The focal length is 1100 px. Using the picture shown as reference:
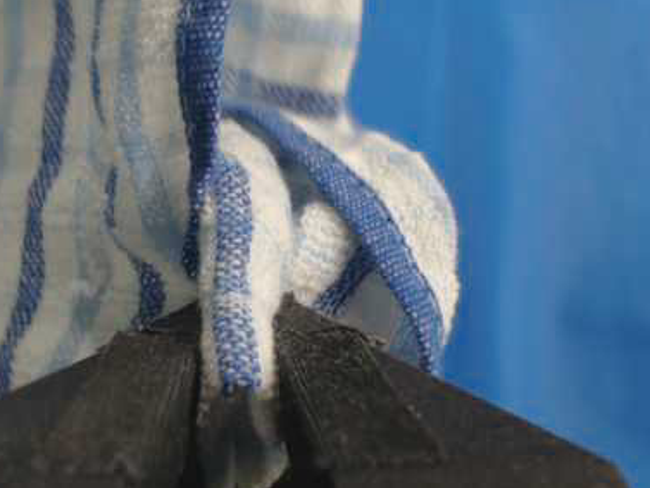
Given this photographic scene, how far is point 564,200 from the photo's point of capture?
1.698 feet

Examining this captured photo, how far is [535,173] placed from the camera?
0.522 metres

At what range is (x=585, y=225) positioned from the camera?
51.3 centimetres

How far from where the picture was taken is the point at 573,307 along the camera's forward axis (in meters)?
0.491

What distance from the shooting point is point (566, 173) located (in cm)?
52.5

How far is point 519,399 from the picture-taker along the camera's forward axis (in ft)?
1.522

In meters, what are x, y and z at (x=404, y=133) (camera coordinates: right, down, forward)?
(0.037, -0.051, 0.518)

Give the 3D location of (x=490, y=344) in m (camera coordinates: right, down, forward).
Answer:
(0.070, 0.043, 0.474)

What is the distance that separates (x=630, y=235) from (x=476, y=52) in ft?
0.381

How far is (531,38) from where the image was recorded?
1.839ft

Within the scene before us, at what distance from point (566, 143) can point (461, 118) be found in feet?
0.169

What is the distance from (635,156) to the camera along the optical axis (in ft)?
1.766

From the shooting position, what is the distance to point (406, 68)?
21.11 inches

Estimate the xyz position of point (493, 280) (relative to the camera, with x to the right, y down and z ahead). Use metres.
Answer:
(0.074, 0.016, 0.490)
